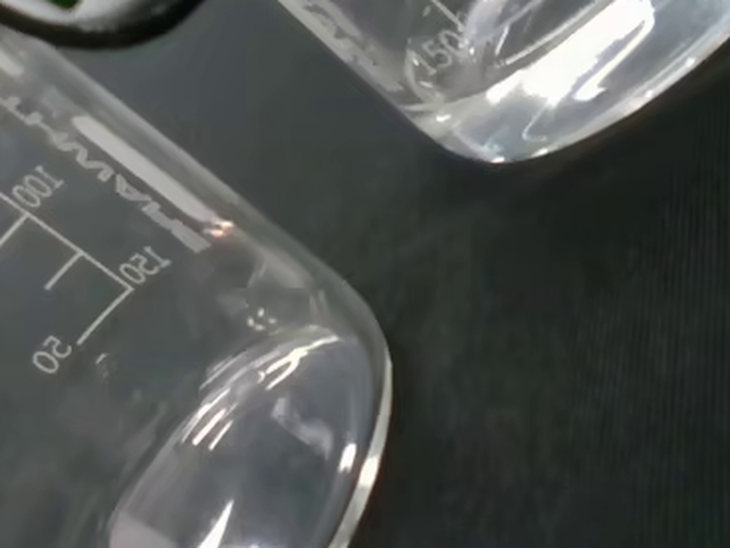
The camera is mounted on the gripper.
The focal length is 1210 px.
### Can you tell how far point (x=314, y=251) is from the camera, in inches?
roughly 6.9in

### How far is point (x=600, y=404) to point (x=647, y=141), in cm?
roughly 3.3cm

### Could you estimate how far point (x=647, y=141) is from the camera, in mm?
roughly 127mm

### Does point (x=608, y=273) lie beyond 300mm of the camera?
no

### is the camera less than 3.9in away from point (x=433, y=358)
no

